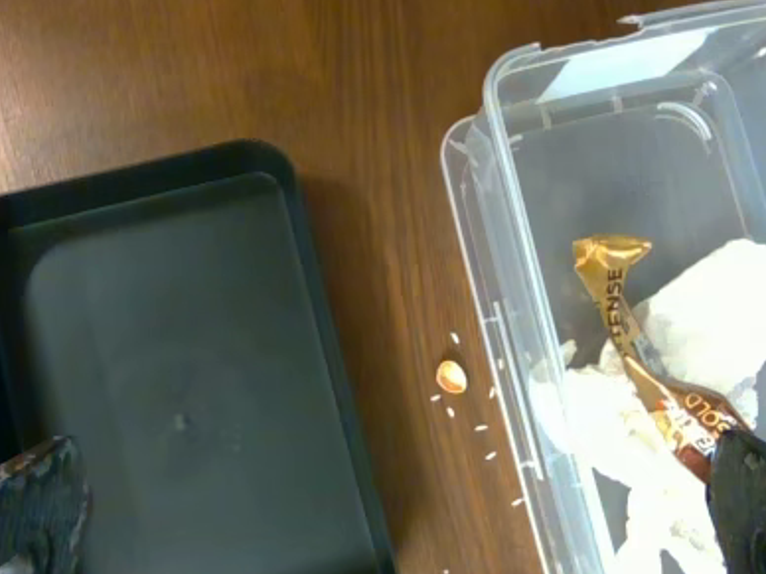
Distance from the fingertips to the shallow black tray at x=147, y=399: 29 cm.
Seen from the wrist camera, the gold wrapper at x=616, y=304 is offset from the fingertips by 12 cm right.
Projected onto the approach axis, the distance from the fingertips to the gold wrapper at x=616, y=304 comes to 24 cm.
